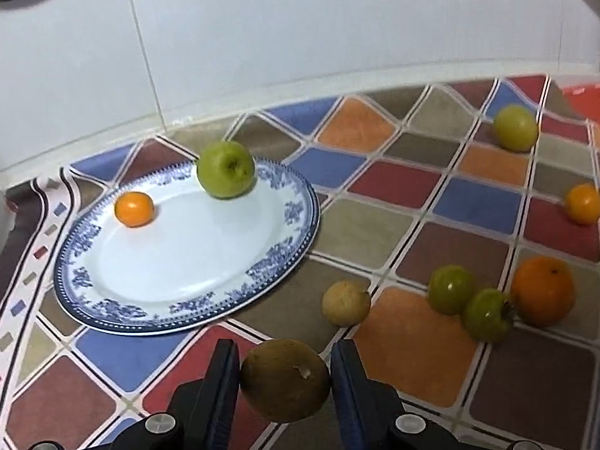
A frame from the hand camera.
So how far away from us is the small orange in this picture in cm?
Answer:
Approximately 31.6 centimetres.
Which is at a greater distance from the camera, the pale yellow fruit at <346, 301> or the brownish-green fruit at <285, 381>?
Answer:
I'd go with the pale yellow fruit.
Now determine: the yellow-green fruit at <515, 128> or the blue-rimmed plate, which is farther from the camera?
Answer:
The yellow-green fruit is the more distant one.
How long would a straight line from the green apple at <226, 169> to the blue-rimmed plate at <289, 237> be in cm?
Answer:
About 8.8 centimetres apart.
How far from the camera would you say the green apple is in cm?
Answer:
Roughly 31.7 centimetres from the viewpoint.
Quick one: is the green apple under 3 centimetres wide? Answer yes or no.
Answer:
no
